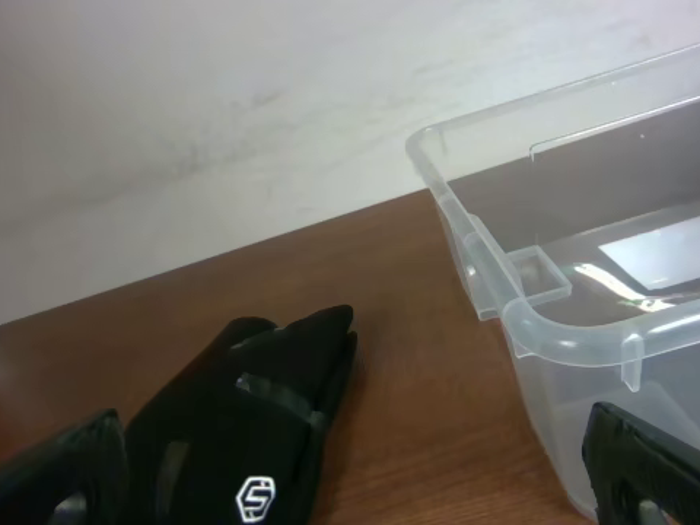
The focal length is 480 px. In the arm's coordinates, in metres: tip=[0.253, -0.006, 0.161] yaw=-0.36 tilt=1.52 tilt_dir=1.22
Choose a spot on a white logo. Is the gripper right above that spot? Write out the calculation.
White logo: pixel (255, 499)
Where the gripper would land: below the image
Gap right in the image ≈ -0.093 m
Gap up in the image ≈ 0.087 m
Image right, in the arm's axes = (cos(yaw), sin(yaw)) = (cos(-0.36), sin(-0.36)) = (0.936, -0.352)
Image up, in the arm's axes = (-sin(yaw), cos(yaw)) = (0.352, 0.936)
Move = gap right × image right + gap up × image up = -0.093 × (0.936, -0.352) + 0.087 × (0.352, 0.936) = (-0.056, 0.114) m
Target = tip + move = (0.253, -0.006) + (-0.056, 0.114) = (0.197, 0.108) m
Length of the move = √((-0.056)² + 0.114²) = 0.127 m
Lined up (within 0.02 m)? 0.127 ≥ 0.02, so no
